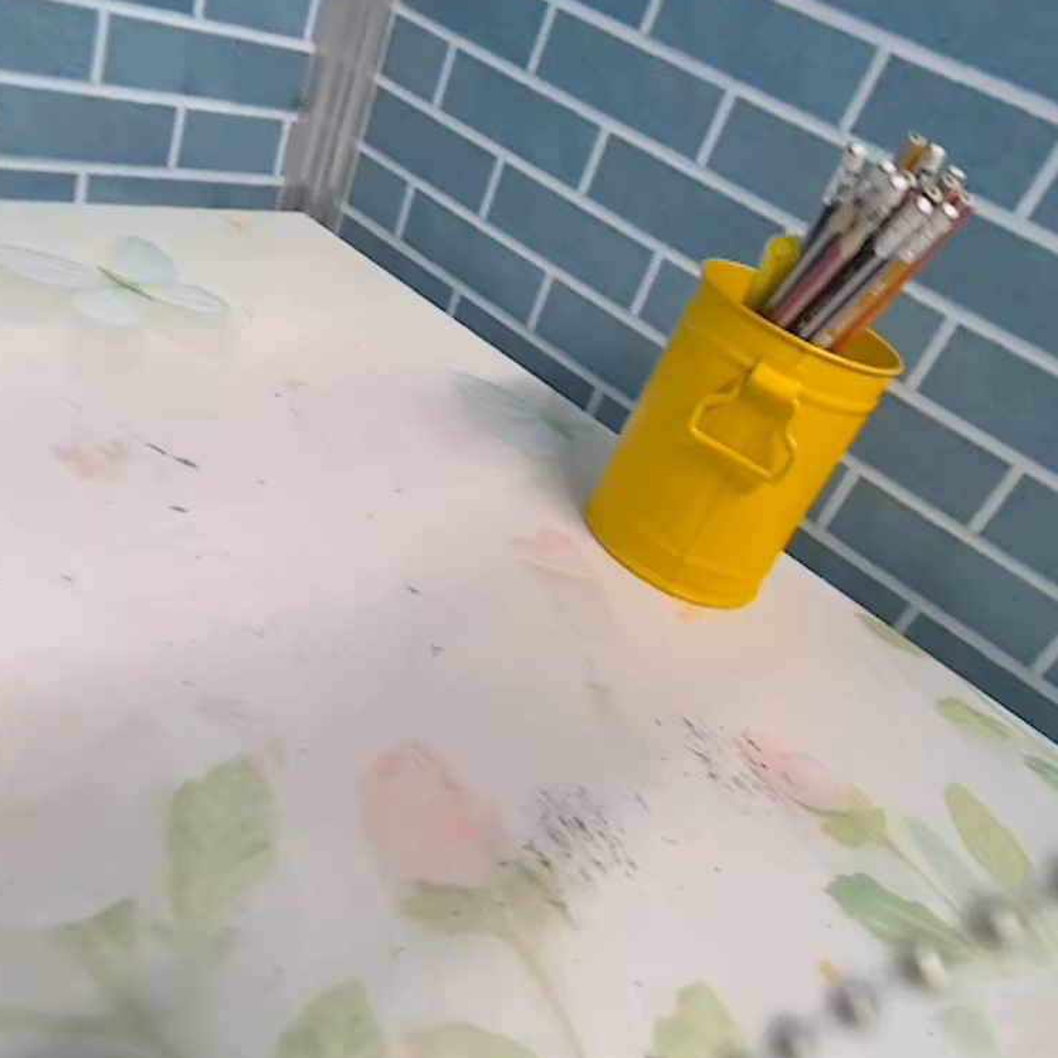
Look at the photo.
| the yellow cup aperture needed | 8.2 centimetres. |
